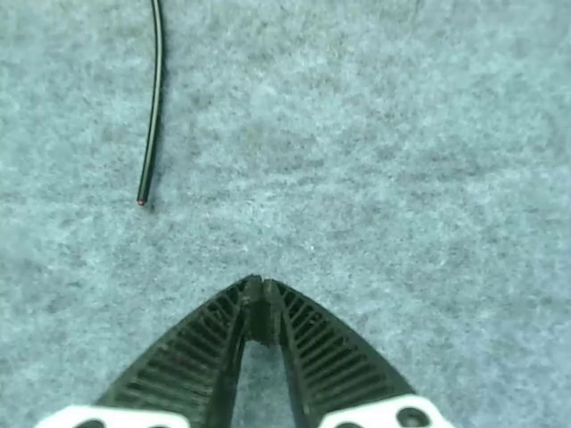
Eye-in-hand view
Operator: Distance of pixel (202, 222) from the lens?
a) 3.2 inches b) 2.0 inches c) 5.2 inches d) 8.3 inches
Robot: c) 5.2 inches
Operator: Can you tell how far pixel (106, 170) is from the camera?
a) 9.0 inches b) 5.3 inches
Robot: b) 5.3 inches
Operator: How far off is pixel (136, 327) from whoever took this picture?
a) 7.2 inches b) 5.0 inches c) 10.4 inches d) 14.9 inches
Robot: b) 5.0 inches
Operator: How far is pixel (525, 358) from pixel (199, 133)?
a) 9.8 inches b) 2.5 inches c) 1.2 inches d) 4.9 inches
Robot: d) 4.9 inches
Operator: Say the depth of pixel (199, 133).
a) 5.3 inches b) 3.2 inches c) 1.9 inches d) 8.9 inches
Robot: a) 5.3 inches
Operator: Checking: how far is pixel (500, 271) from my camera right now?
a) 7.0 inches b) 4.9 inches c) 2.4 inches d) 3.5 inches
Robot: b) 4.9 inches
